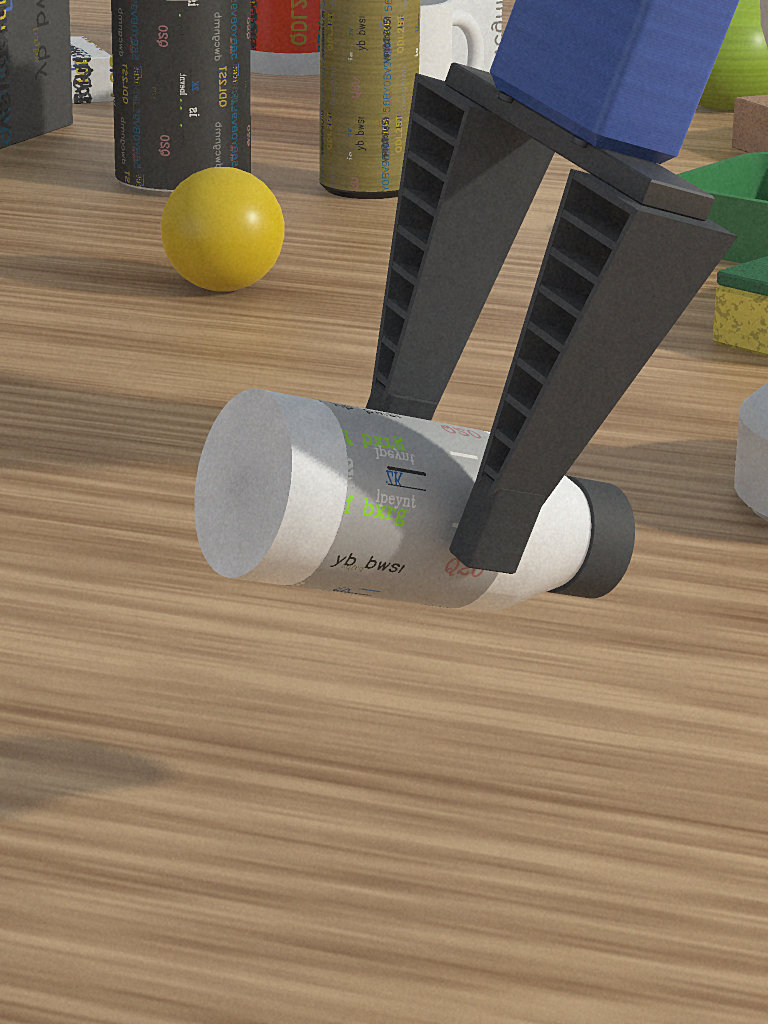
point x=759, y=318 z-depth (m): 1.014
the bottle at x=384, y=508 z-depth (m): 0.550
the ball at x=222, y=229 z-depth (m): 1.069
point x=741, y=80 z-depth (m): 1.497
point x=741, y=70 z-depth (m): 1.493
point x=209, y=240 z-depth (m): 1.070
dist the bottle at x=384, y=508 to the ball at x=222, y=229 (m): 0.539
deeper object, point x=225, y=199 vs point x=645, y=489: point x=225, y=199
